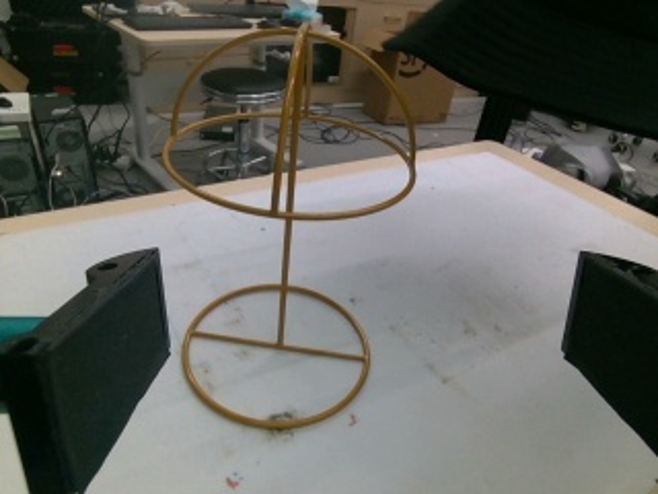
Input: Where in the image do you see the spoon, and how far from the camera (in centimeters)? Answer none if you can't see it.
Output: none
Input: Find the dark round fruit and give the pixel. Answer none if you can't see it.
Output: none
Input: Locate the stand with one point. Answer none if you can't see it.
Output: (286, 272)
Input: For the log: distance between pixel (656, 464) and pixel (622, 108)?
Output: I'd say 26.6 centimeters.
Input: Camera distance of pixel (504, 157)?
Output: That's 85.6 centimeters.
